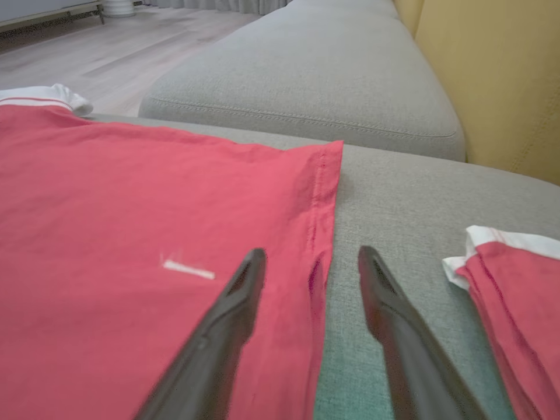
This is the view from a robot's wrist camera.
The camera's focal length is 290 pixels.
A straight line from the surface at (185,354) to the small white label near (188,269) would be 9.2 centimeters long.
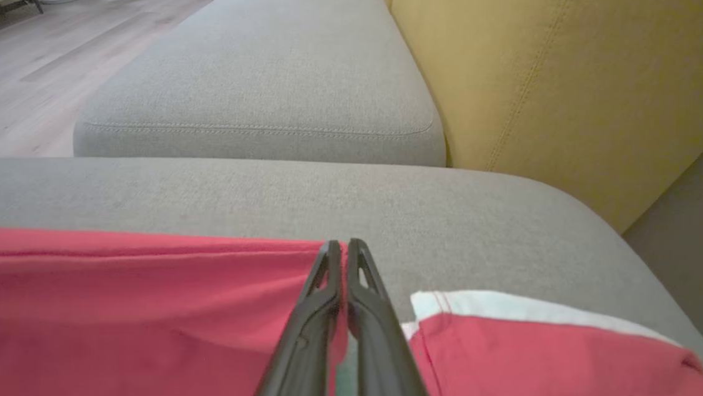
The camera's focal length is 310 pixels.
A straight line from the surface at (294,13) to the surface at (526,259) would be 72.9 centimeters long.
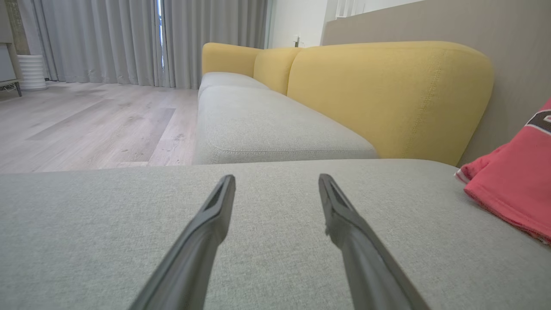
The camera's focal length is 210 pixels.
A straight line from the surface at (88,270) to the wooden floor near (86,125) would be 175.2 centimeters long.
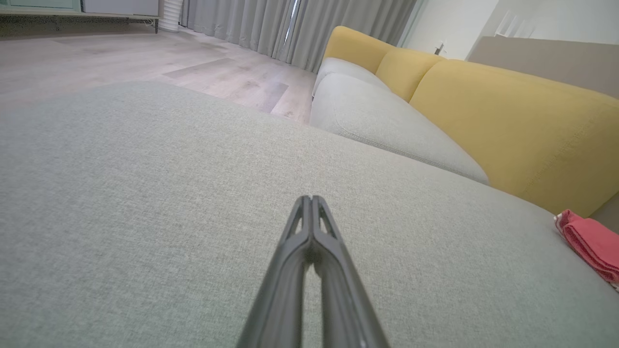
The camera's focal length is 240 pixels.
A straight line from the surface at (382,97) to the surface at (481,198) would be 80.2 centimeters long.
